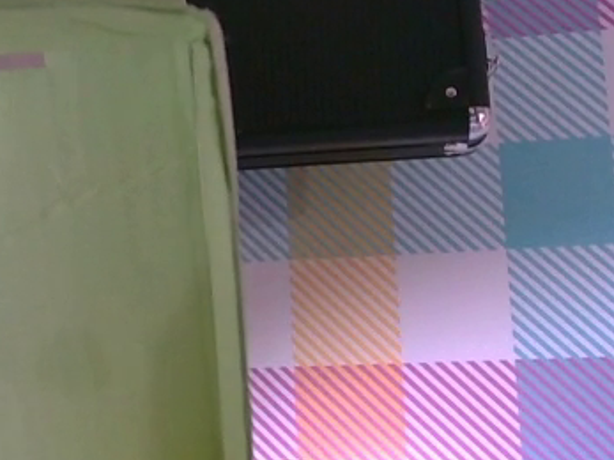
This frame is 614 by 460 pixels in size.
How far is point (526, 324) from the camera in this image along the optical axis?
55.3cm

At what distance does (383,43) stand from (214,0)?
0.365 ft

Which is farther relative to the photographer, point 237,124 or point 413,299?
point 413,299

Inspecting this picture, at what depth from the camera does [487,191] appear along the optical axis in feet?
1.861

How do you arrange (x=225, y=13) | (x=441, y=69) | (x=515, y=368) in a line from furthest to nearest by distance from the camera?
(x=515, y=368)
(x=225, y=13)
(x=441, y=69)

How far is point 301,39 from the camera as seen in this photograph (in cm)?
42.6

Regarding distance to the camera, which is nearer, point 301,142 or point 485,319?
point 301,142

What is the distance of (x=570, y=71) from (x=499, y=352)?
0.231 meters

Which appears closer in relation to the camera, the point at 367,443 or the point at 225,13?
the point at 225,13

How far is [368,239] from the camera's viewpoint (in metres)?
0.568

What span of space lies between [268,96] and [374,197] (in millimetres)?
177

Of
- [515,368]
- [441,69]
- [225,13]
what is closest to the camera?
[441,69]

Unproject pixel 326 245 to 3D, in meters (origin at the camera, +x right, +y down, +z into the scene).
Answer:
(0.015, 0.012, 0.569)

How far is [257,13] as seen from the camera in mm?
434

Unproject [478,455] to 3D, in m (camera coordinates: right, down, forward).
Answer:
(0.131, 0.174, 0.545)

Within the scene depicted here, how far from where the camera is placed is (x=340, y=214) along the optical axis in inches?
22.50

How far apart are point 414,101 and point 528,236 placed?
8.03 inches

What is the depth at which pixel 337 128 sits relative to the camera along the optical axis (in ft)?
1.362

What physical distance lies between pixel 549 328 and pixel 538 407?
0.202 ft

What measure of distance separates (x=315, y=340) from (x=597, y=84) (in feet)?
0.991

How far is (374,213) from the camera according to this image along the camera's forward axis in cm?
57.1

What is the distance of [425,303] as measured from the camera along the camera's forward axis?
560 mm

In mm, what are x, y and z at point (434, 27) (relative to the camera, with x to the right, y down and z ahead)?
(73, -118, 414)
